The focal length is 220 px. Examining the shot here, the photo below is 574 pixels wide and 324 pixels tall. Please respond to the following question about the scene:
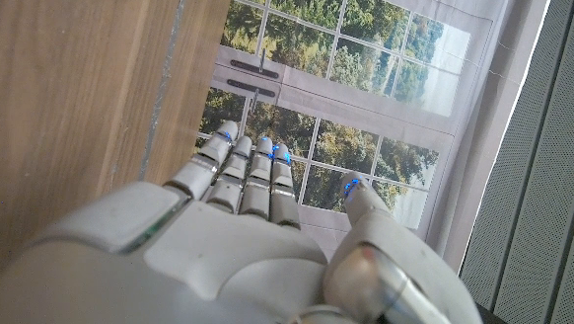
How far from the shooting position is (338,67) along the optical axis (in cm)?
61.2

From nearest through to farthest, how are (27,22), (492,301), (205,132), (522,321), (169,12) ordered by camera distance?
(27,22), (169,12), (205,132), (522,321), (492,301)

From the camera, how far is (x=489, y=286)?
45.82 inches

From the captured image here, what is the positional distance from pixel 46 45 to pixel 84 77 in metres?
0.04

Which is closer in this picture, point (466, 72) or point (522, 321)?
point (466, 72)

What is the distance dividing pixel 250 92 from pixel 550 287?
1470 mm

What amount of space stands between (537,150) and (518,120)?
7.38 inches

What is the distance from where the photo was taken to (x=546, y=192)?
41.08 inches

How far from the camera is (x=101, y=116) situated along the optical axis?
0.662 ft

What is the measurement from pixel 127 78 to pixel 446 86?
2.564ft

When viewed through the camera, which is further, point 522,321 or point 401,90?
point 522,321

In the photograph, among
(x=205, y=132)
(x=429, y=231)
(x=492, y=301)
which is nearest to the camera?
(x=205, y=132)

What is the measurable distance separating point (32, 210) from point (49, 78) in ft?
0.29

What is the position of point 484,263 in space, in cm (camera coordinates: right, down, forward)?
(108.5, 51.4, 120.8)

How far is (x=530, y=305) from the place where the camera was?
1.01m

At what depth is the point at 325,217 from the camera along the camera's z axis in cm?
64.0

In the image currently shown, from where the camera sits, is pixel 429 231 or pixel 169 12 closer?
pixel 169 12

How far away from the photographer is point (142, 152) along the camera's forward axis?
0.972 ft

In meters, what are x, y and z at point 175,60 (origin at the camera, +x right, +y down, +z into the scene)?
(-0.165, -0.137, 0.326)

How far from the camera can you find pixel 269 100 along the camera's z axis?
587 millimetres

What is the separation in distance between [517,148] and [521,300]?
2.294 feet

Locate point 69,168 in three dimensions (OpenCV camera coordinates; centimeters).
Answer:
(-17.8, 0.5, 18.0)

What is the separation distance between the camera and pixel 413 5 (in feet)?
2.05
